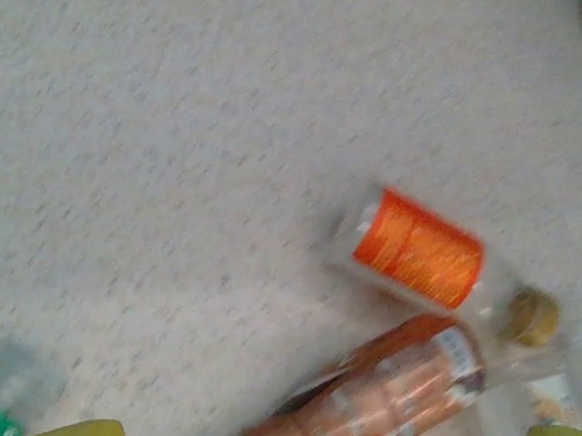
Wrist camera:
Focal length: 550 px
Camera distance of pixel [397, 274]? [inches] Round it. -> Its depth is about 12 in.
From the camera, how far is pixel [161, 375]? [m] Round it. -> Estimated at 0.30 m.
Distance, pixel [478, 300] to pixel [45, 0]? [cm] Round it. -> Just about 34 cm.
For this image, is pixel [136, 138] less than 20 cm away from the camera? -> no
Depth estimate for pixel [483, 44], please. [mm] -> 491 mm.
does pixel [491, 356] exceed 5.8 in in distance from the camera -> yes
